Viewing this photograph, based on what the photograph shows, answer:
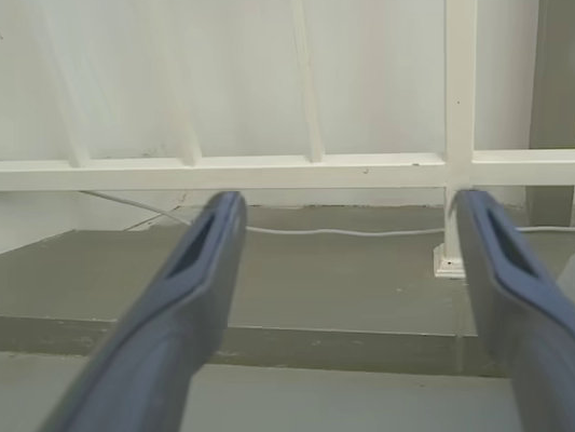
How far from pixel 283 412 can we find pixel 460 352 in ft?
0.81

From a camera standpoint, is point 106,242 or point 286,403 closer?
point 286,403

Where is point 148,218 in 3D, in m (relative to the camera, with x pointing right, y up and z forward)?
(-0.276, -0.004, 1.086)

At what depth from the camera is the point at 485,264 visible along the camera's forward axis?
3.47 inches

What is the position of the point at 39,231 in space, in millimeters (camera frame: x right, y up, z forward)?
(-478, -29, 1063)

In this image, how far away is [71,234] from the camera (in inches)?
42.08

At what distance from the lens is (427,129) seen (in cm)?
95.8

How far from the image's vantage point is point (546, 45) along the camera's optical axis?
2.536 feet

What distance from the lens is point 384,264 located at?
2.759ft

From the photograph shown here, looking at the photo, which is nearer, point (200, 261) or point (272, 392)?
point (200, 261)

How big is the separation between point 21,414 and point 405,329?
550 mm

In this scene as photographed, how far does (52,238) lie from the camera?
1062 millimetres

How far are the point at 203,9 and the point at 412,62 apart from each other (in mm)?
390

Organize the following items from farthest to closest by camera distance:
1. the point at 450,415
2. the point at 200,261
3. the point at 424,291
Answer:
the point at 424,291, the point at 450,415, the point at 200,261

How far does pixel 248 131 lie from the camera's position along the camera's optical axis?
1.04 metres

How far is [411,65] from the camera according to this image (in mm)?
904

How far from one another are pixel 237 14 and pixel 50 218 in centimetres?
53.7

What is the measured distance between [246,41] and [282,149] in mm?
220

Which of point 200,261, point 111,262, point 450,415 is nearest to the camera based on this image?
point 200,261

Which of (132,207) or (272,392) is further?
(132,207)

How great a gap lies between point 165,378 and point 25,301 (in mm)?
914

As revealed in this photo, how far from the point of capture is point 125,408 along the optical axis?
7.0 centimetres

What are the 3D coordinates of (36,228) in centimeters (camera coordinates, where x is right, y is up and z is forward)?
(-48.2, -2.2, 105.8)
